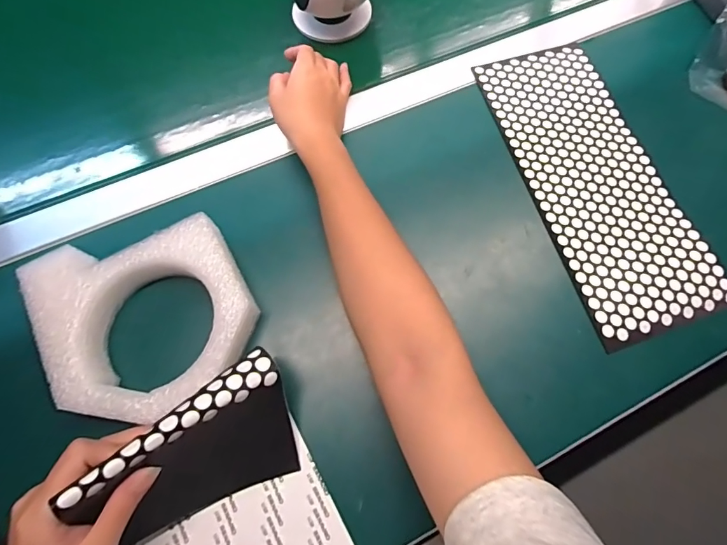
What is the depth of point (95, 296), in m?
0.325
